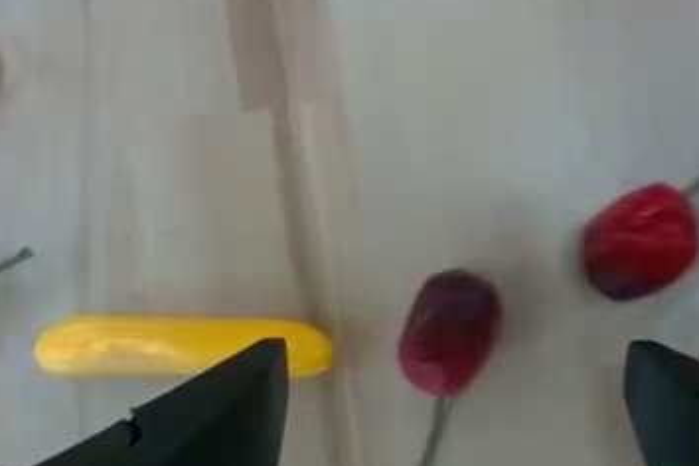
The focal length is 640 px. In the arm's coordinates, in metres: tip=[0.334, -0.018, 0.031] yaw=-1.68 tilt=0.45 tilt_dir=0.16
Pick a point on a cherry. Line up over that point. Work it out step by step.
Cherry: at (451, 328)
Where the gripper would land: (462, 361)
Error right in the image ≈ -0.003 m
Error up in the image ≈ 0.007 m
Image right, in the arm's axes = (cos(yaw), sin(yaw)) = (cos(-1.68), sin(-1.68)) = (-0.109, -0.994)
Image up, in the arm's axes = (-sin(yaw), cos(yaw)) = (0.994, -0.109)
Move = error right × image right + error up × image up = -0.003 × (-0.109, -0.994) + 0.007 × (0.994, -0.109) = (0.007, 0.002) m
Goal = tip + move = (0.334, -0.018) + (0.007, 0.002) = (0.341, -0.016) m
Distance to move = √(0.007² + 0.002²) = 0.007 m
Lined up already (within 0.02 m)? 0.007 < 0.02, so yes
